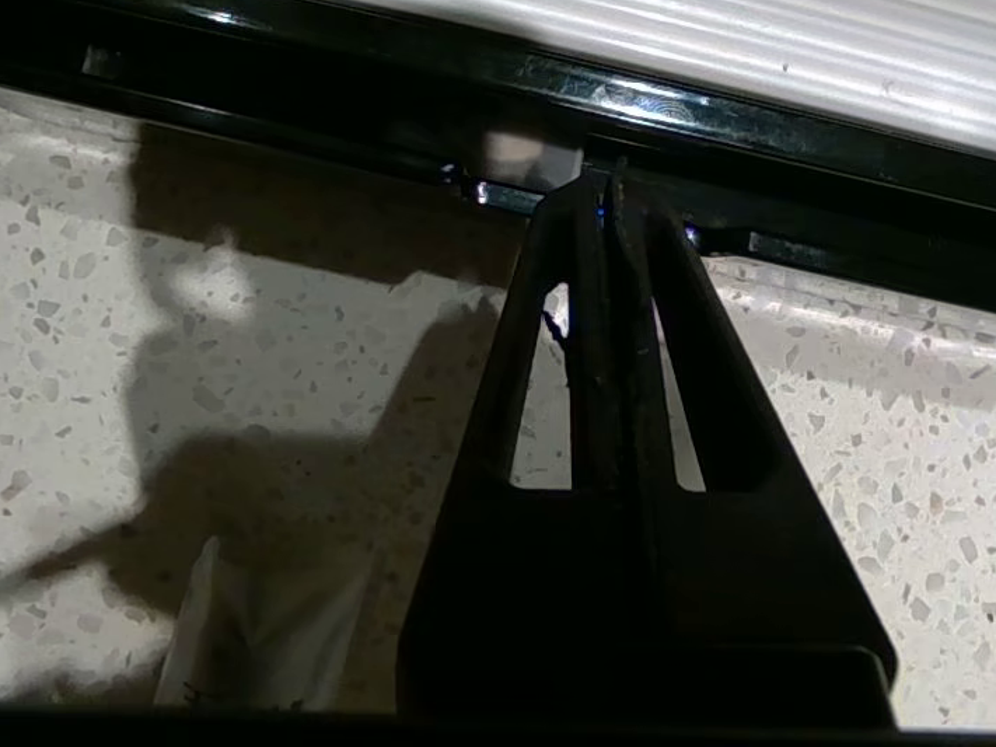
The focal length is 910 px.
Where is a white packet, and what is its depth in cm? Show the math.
Pixel: (245, 636)
Edge pixels: (177, 620), (355, 630)
Size in the image = √((355 - 177)² + (630 - 620)²) = 178 px
Actual size ≈ 3.4 cm
Depth = focal length × actual size / size in the image = 910 × 3.4 / 178 = 17.4 cm
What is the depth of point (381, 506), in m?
0.187
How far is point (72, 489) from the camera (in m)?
0.182
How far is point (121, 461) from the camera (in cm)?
18.3
